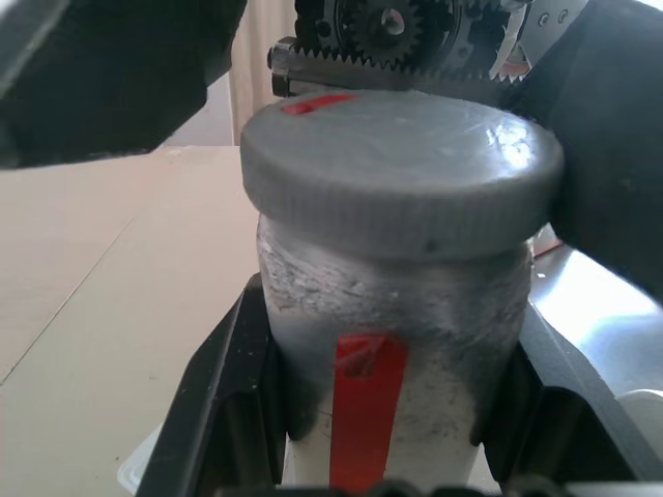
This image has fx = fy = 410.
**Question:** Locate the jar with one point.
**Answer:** (383,332)

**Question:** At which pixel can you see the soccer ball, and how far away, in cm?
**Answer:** No soccer ball in view, so I can't say.

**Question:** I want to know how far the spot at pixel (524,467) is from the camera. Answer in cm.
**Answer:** 6.5 centimeters, roughly.

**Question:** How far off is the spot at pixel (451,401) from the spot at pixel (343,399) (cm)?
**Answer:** My estimate is 1.7 centimeters.

